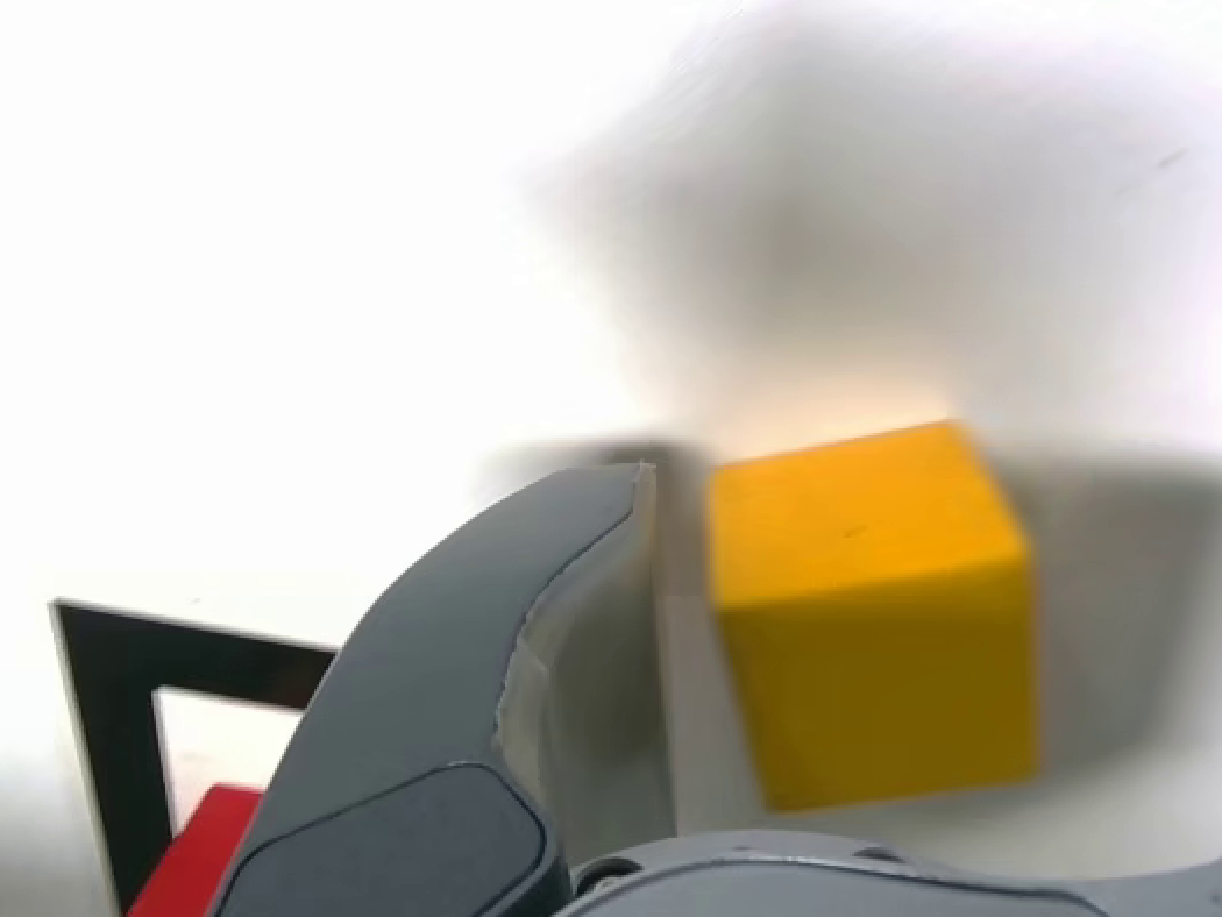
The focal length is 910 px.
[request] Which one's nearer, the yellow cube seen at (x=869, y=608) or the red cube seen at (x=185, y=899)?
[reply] the yellow cube
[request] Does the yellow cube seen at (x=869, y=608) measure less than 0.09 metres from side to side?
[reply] yes
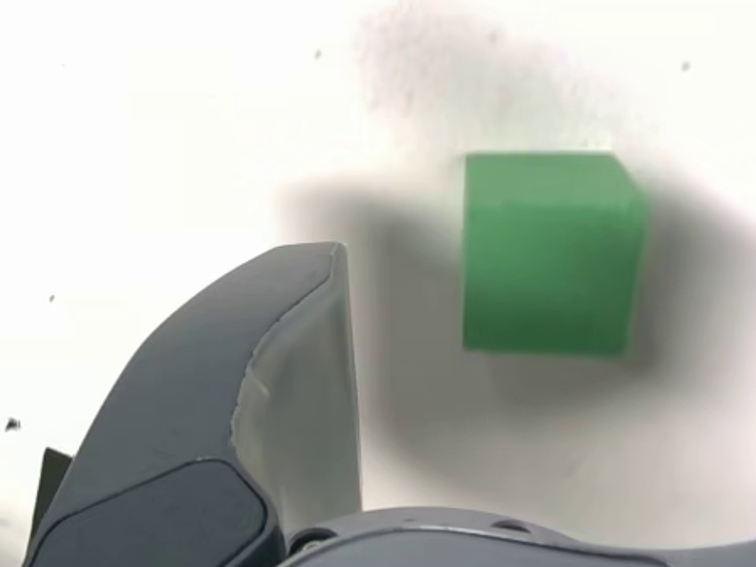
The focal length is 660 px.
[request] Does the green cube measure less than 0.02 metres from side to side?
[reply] no
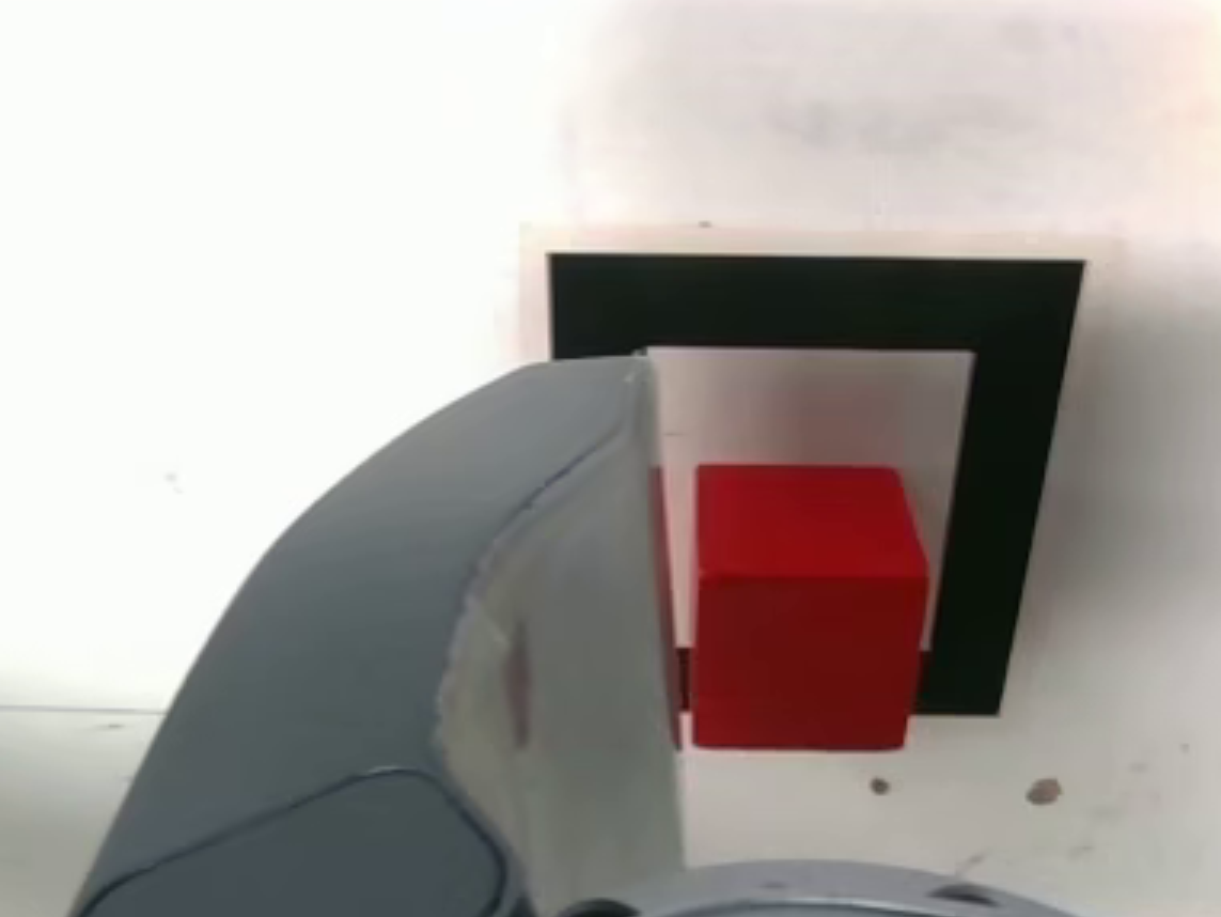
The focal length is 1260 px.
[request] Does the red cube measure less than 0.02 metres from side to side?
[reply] no
